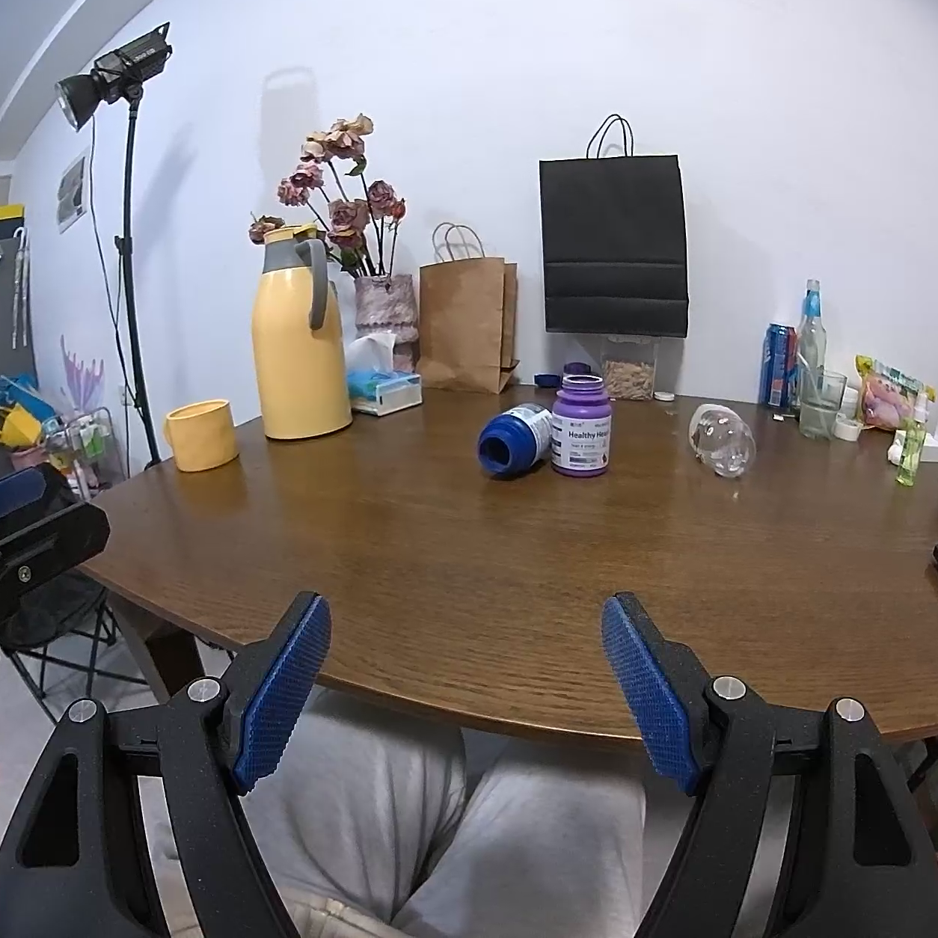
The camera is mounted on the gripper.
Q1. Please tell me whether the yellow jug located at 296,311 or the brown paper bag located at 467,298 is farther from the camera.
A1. the brown paper bag

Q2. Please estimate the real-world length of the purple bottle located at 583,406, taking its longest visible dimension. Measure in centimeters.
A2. 10.5 cm

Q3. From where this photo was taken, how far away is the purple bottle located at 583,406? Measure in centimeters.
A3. 44.9 cm

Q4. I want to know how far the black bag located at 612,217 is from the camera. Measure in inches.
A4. 25.9 in

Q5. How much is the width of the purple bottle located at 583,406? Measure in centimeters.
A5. 6.1 cm

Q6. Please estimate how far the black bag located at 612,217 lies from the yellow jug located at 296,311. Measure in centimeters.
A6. 52.8 cm

